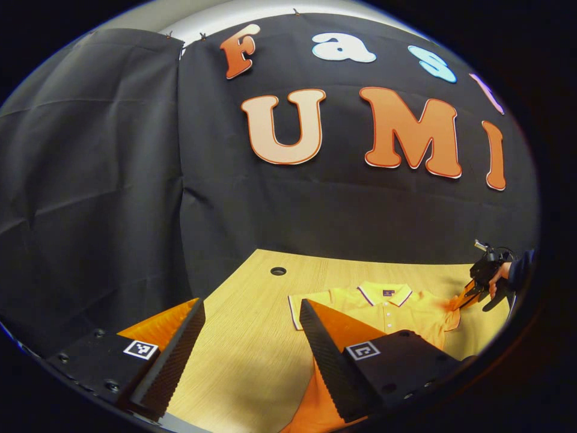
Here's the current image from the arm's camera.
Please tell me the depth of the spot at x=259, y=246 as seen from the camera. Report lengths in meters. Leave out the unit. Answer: 0.803
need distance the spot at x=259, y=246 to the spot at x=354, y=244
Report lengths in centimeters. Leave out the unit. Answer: 39.1
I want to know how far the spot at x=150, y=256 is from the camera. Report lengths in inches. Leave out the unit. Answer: 22.0
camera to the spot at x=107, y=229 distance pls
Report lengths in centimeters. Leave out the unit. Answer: 41.2
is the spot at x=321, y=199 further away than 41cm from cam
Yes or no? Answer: Yes
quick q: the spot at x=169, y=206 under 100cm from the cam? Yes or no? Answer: Yes
